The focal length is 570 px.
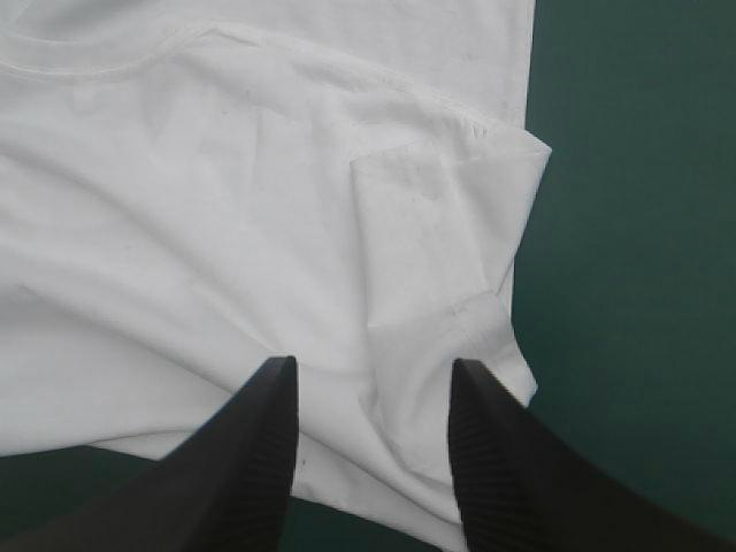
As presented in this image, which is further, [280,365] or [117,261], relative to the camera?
[117,261]

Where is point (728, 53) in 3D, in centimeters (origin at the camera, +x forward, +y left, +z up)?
(27.9, -17.6, 9.6)

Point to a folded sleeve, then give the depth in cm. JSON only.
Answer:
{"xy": [443, 229], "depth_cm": 30.3}

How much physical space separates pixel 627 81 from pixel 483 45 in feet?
0.24

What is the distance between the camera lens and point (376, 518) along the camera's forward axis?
29.9 cm

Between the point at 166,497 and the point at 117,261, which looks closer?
the point at 166,497

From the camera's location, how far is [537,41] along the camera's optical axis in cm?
29.9

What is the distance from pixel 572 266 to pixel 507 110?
8.8cm

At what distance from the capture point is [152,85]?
0.34 metres

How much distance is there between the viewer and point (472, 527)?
0.10 metres

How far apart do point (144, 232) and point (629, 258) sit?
269mm

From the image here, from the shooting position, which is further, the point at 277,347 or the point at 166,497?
the point at 277,347

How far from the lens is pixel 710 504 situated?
0.27m

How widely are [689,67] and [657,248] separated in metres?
0.09

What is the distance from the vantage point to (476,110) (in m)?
0.30

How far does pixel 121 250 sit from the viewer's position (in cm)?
34.1

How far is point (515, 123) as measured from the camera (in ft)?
0.98

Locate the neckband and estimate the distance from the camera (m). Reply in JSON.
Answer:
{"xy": [104, 60], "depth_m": 0.351}

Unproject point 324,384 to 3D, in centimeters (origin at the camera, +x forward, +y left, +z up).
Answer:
(30.6, 2.3, -7.3)
